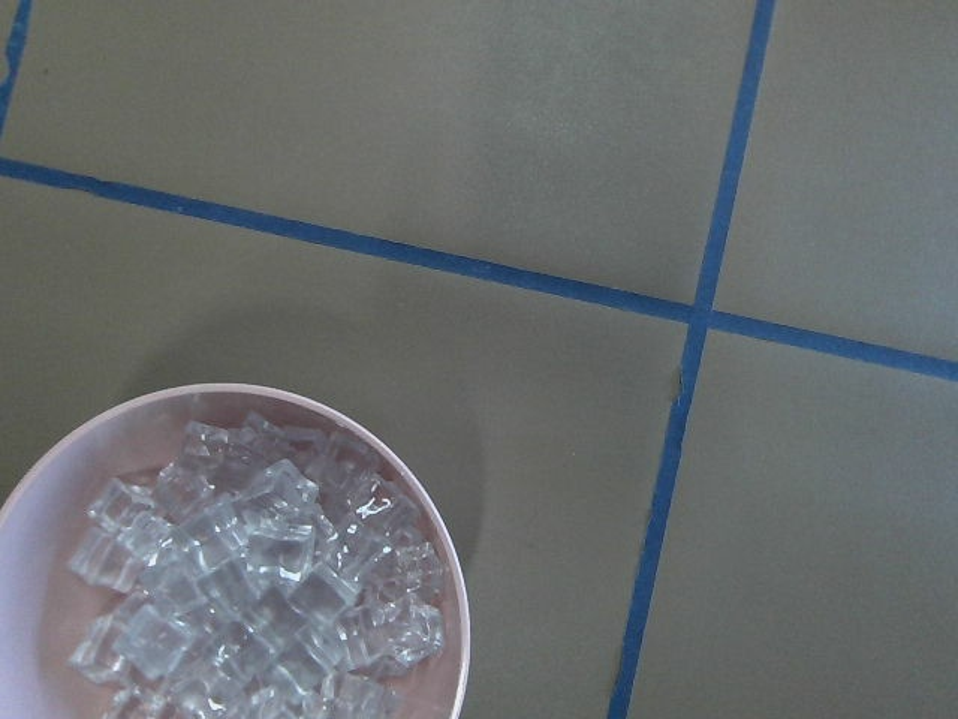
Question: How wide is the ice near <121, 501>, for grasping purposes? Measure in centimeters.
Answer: 1.9 centimeters

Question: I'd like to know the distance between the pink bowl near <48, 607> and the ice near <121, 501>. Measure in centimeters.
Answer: 5.6 centimeters

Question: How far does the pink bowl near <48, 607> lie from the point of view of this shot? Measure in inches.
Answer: 12.3 inches

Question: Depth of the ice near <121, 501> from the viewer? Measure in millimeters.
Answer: 322 millimeters

